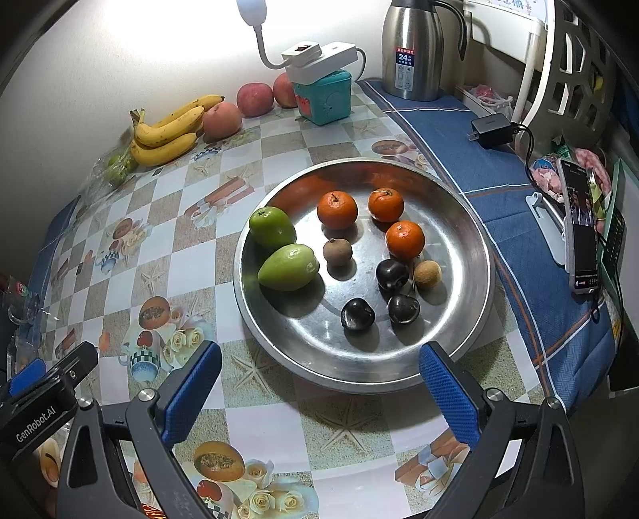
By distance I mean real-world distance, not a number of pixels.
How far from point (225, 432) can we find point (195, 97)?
0.595 meters

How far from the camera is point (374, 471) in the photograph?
0.463 feet

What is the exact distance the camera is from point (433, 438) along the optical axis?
14.7cm

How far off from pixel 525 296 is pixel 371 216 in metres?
0.193

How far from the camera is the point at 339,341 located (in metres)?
0.201

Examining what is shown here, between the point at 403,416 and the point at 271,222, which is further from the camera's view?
the point at 271,222

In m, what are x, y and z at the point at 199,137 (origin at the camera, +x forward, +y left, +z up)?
(0.402, 0.243, 0.280)

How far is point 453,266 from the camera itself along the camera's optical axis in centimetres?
21.3

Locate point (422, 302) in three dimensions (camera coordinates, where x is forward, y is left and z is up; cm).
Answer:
(20.6, -9.4, -2.5)

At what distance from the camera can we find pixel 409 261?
22.2 centimetres

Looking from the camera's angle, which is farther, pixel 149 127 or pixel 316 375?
pixel 149 127

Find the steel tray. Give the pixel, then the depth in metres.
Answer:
(471, 255), 0.200 metres

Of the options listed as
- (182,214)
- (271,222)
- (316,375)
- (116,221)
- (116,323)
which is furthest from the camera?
(116,221)

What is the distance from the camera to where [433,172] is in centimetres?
27.5

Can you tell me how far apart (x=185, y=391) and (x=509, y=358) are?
0.810ft

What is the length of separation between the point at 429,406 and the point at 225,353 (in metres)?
0.183

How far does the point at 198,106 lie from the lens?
1.162 feet

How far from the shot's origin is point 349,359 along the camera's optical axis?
0.628 ft
